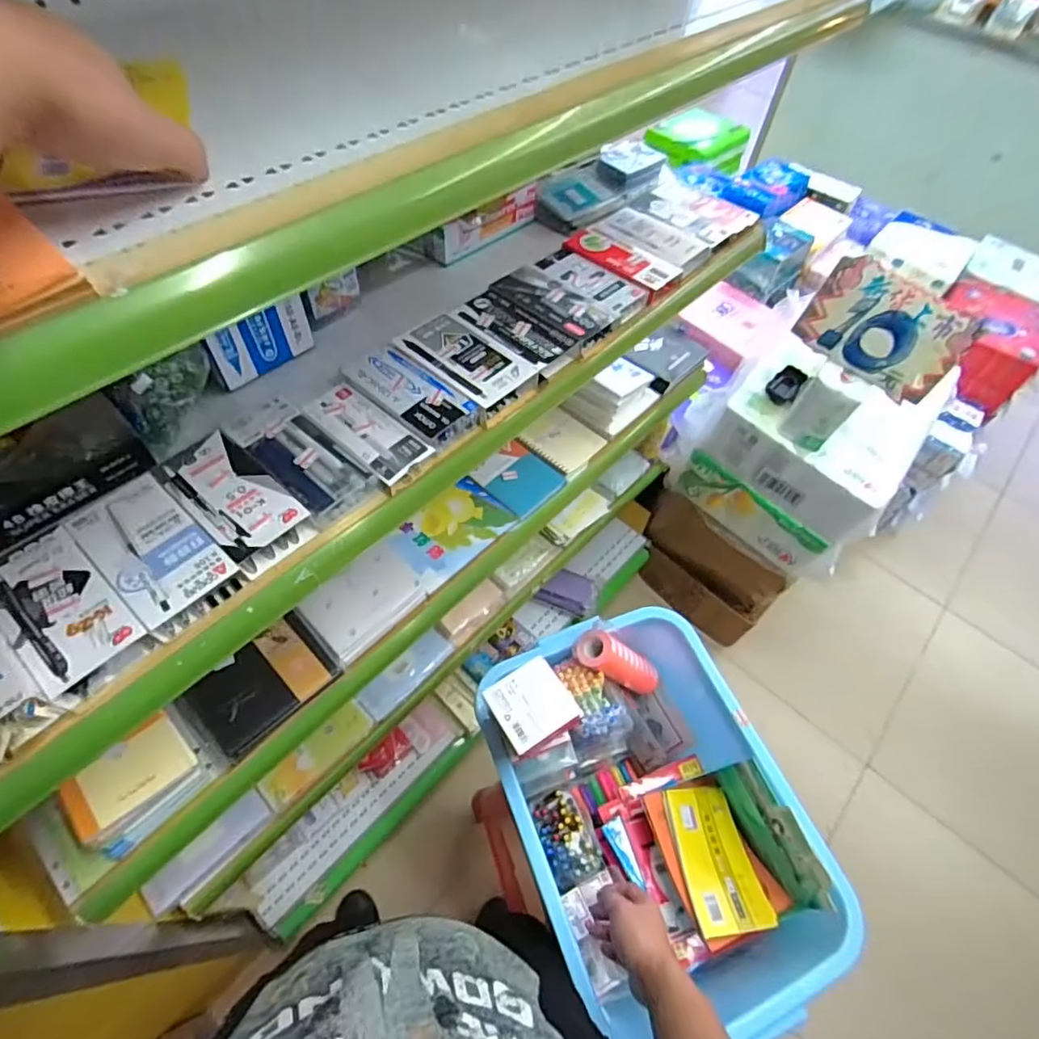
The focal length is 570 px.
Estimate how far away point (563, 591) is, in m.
1.45
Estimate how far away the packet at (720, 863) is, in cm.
78.0
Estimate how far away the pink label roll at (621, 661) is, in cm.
86.0
